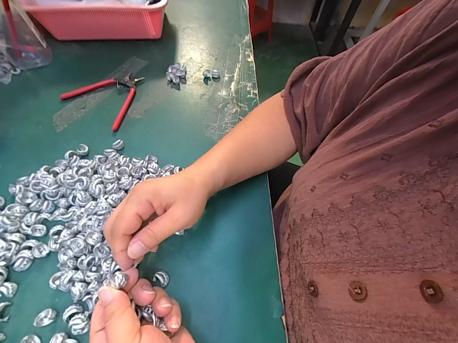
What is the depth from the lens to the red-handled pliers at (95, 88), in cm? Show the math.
Opposite edges: (61, 94), (118, 129)
True size across the line of sight ≈ 12.7 cm
Apparent size = √((118 - 61)² + (129 - 94)²) = 67 px
Focal length ≈ 210 px
Depth = focal length · true size / apparent size = 210 · 12.7 / 67 = 39.8 cm
